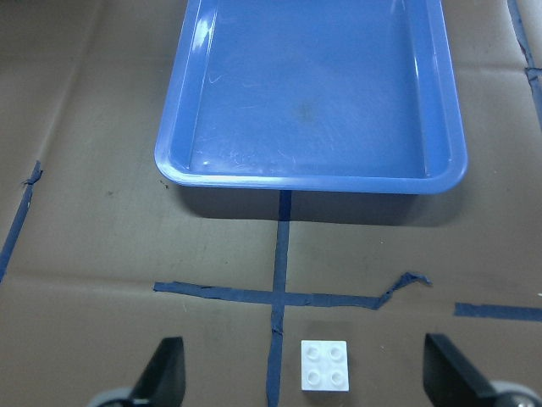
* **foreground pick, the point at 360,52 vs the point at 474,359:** the point at 474,359
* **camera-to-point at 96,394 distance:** 0.288 metres
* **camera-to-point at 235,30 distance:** 0.439 metres
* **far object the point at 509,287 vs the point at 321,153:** the point at 321,153
